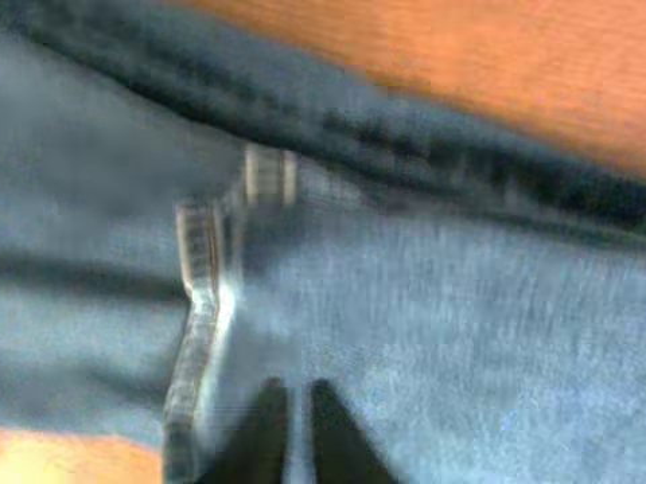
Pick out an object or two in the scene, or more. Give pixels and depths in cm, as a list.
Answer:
- hem (194, 309): 19.6 cm

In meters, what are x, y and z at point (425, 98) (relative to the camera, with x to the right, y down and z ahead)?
(0.047, -0.066, 0.202)

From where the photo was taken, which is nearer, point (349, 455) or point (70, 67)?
point (349, 455)

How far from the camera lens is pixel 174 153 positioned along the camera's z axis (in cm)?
19.9

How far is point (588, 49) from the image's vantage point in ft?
0.65

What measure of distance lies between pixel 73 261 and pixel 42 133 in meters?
0.07

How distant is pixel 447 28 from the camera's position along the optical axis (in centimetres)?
20.2

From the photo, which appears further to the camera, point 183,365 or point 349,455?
point 183,365

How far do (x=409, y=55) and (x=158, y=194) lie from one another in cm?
13.3

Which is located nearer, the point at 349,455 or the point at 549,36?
the point at 349,455

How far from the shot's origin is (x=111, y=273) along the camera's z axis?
0.20 metres

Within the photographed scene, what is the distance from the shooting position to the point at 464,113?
0.659 feet

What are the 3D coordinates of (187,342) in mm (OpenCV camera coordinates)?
(-62, 46, 197)

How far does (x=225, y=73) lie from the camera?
0.682ft

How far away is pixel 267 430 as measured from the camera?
6.8 centimetres

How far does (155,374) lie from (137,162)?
3.95 inches

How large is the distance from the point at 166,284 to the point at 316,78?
120mm

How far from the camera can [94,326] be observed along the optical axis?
0.640 feet
